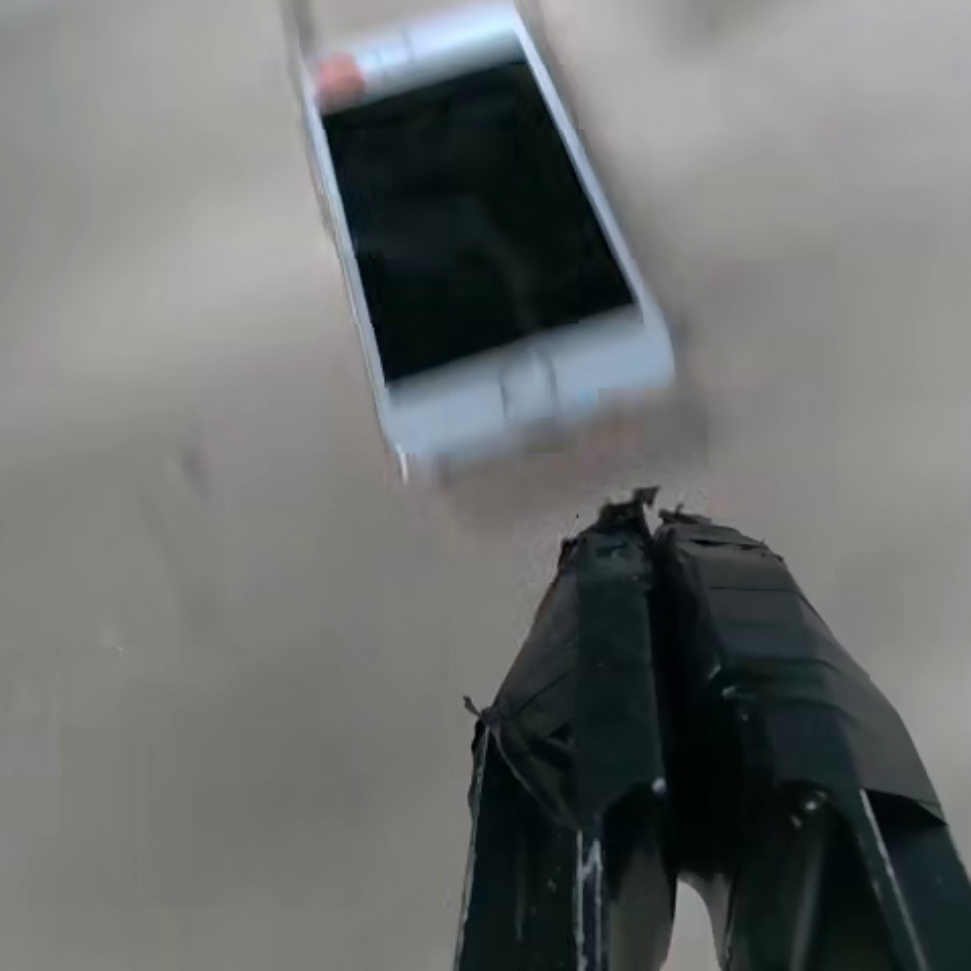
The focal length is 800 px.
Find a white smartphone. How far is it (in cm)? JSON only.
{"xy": [508, 314], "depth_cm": 17.0}
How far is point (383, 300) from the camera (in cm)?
17.3
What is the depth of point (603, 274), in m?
0.173
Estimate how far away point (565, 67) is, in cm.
19.5
